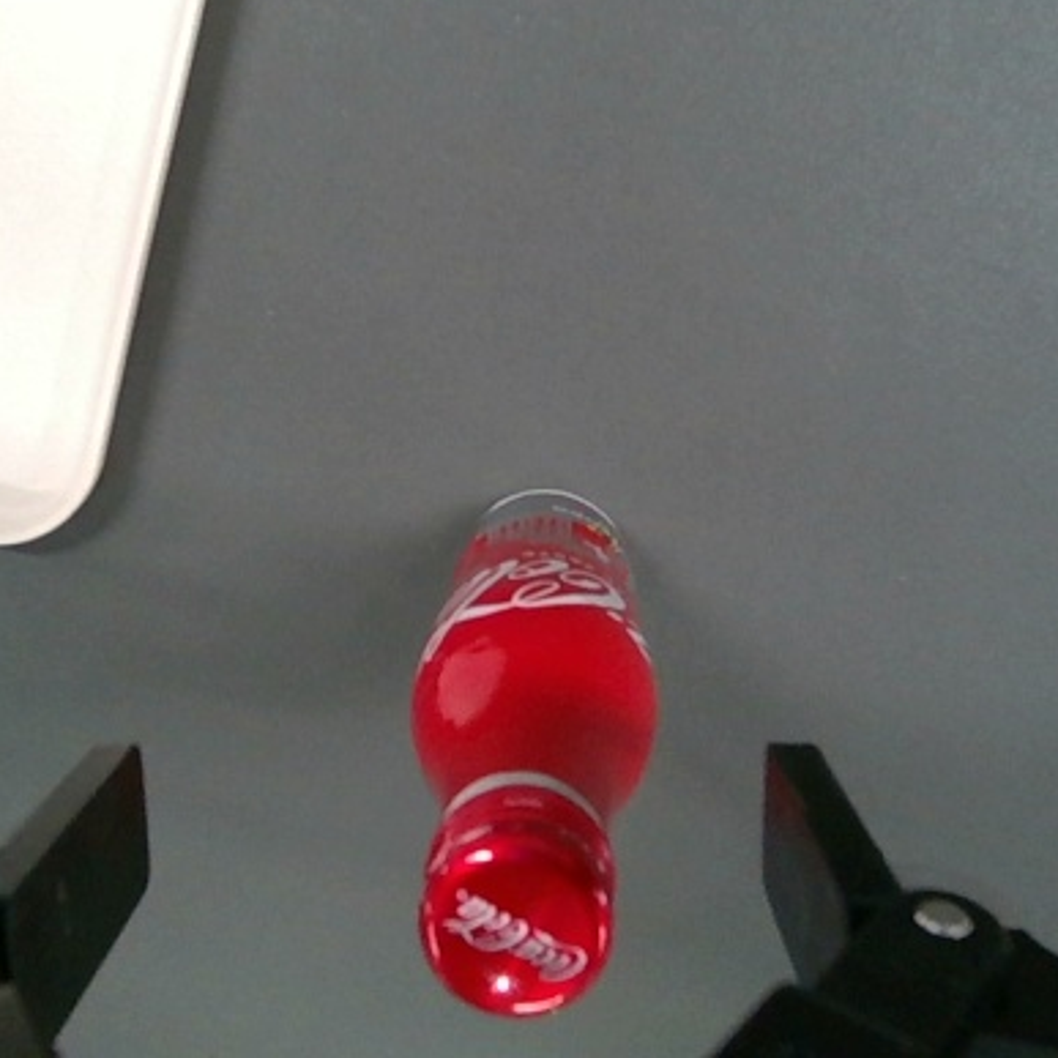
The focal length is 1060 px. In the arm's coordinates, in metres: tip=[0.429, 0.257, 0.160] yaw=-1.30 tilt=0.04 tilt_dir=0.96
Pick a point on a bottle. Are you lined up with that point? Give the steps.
Bottle: pixel (537, 682)
Going straight down, the gripper lands at: (472, 633)
Error right in the image ≈ 0.013 m
Error up in the image ≈ -0.005 m
Image right, in the arm's axes = (cos(yaw), sin(yaw)) = (cos(-1.30), sin(-1.30)) = (0.267, -0.964)
Image up, in the arm's axes = (-sin(yaw), cos(yaw)) = (0.964, 0.267)
Move = error right · image right + error up · image up = 0.013 · (0.267, -0.964) + (-0.005) · (0.964, 0.267) = (-0.001, -0.014) m
New position = tip + move = (0.429, 0.257) + (-0.001, -0.014) = (0.428, 0.243) m
Length of the move = √((-0.001)² + (-0.014)²) = 0.014 m
Lined up (within 0.02 m)? 0.014 < 0.02, so yes
